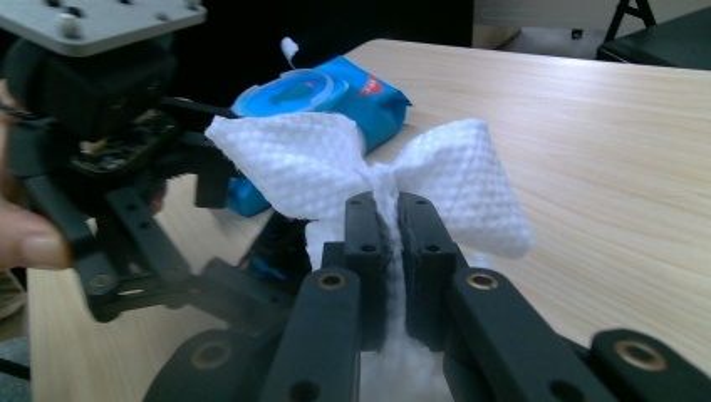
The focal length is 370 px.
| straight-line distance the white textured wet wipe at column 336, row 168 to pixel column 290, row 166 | 1.2cm |
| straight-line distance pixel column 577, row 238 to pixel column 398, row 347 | 22.1cm |
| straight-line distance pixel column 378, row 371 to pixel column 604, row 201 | 25.9cm |
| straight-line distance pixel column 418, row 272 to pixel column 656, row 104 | 37.6cm |
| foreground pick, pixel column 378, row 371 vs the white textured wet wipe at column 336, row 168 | pixel column 378, row 371 |
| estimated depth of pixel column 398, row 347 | 7.7cm |
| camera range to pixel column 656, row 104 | 32.5cm |
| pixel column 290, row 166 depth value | 10.0cm |
